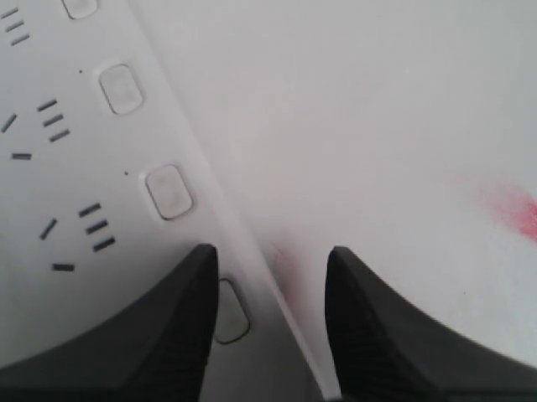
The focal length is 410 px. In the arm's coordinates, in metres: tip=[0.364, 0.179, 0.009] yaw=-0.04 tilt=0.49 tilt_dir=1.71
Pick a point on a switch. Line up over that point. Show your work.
Switch: at (232, 311)
Spot straight below the gripper: (274, 295)
Offset right in the picture ≈ -0.013 m
Offset up in the picture ≈ -0.004 m
Picture right, in the arm's axes = (cos(yaw), sin(yaw)) = (cos(-0.04), sin(-0.04)) = (0.999, -0.040)
Picture up, in the arm's axes = (-sin(yaw), cos(yaw)) = (0.040, 0.999)
Move = offset right × picture right + offset up × picture up = -0.013 × (0.999, -0.040) + (-0.004) × (0.040, 0.999) = (-0.013, -0.003) m
Target = tip + move = (0.364, 0.179) + (-0.013, -0.003) = (0.351, 0.176) m
Distance to move = √((-0.013)² + (-0.003)²) = 0.013 m
Lined up before moving (within 0.02 m)? 0.013 < 0.02, so yes
